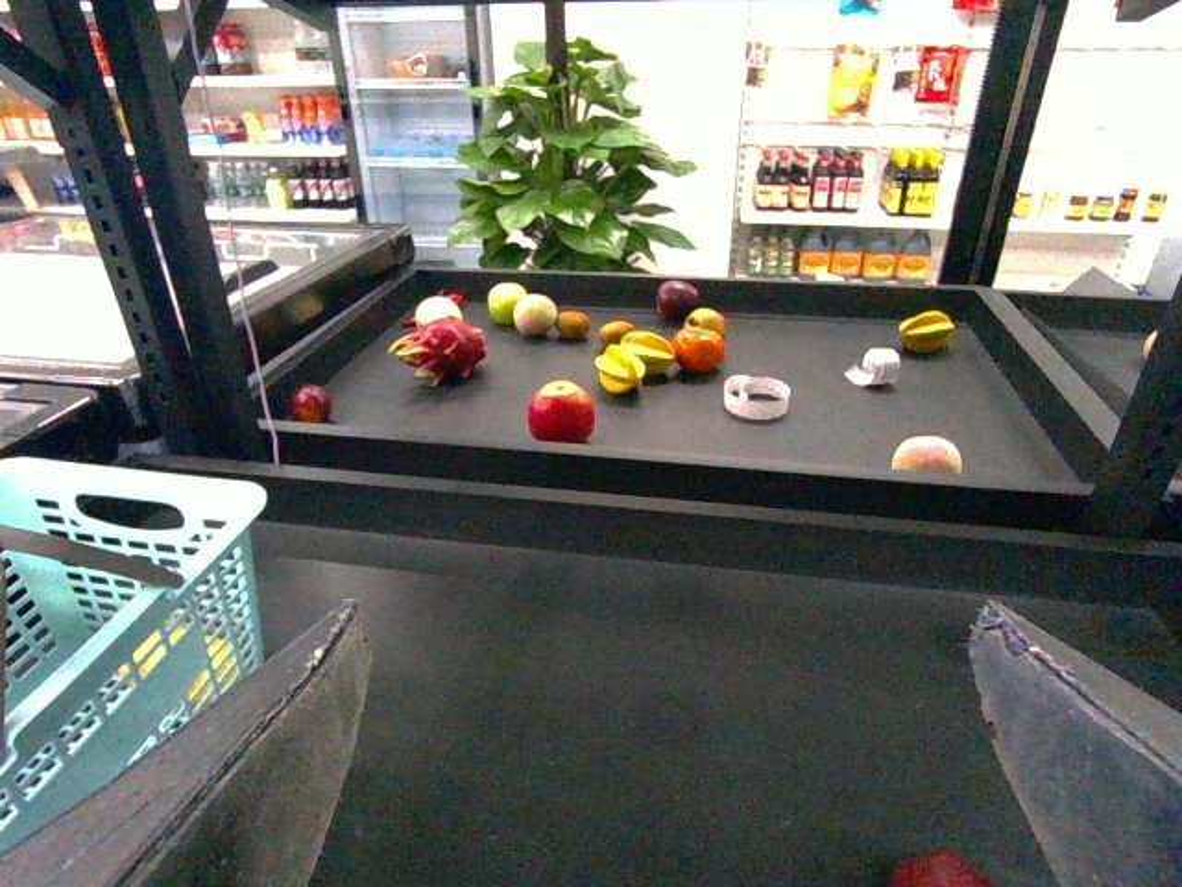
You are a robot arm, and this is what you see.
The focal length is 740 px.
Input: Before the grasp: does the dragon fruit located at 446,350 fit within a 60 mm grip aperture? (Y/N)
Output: N.
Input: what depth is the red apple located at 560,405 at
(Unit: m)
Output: ~1.009 m.
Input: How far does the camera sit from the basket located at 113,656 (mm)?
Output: ~450 mm.
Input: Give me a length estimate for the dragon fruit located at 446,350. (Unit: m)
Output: ~0.137 m.
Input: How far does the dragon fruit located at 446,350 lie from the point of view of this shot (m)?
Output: ~1.172 m.
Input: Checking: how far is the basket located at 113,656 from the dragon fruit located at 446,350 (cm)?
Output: ~78.0 cm.
